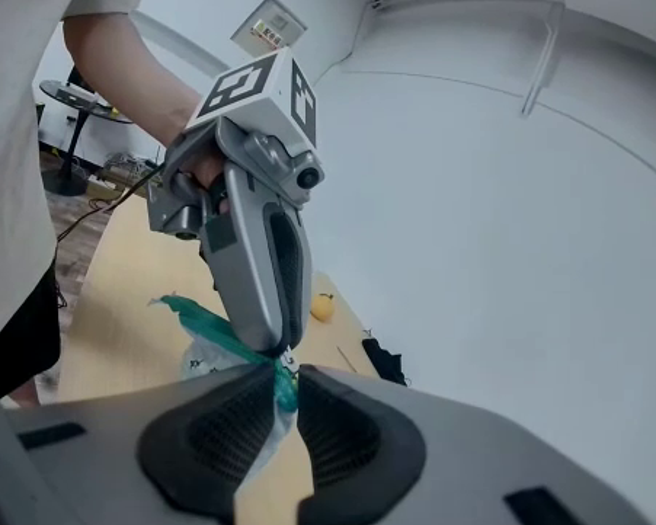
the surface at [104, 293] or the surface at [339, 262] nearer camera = The surface at [104, 293].
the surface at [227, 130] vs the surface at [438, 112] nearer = The surface at [227, 130].
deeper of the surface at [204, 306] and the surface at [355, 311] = The surface at [355, 311].
